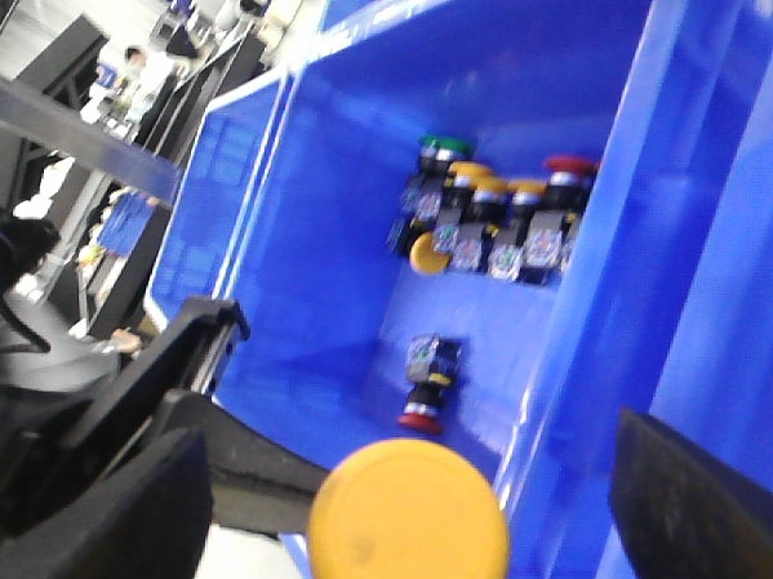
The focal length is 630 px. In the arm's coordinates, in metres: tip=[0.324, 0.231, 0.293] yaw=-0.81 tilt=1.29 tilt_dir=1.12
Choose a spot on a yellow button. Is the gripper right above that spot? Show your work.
Yellow button: at (408, 529)
Where the gripper would land: (410, 467)
Error right in the image ≈ 0.002 m
Error up in the image ≈ -0.013 m
Image right, in the arm's axes = (cos(yaw), sin(yaw)) = (cos(-0.81), sin(-0.81)) = (0.689, -0.724)
Image up, in the arm's axes = (-sin(yaw), cos(yaw)) = (0.724, 0.689)
Move = error right × image right + error up × image up = 0.002 × (0.689, -0.724) + (-0.013) × (0.724, 0.689) = (-0.008, -0.010) m
Target = tip + move = (0.324, 0.231) + (-0.008, -0.010) = (0.316, 0.221) m
Length of the move = √((-0.008)² + (-0.010)²) = 0.013 m
Lined up (within 0.02 m)? 0.013 < 0.02, so yes
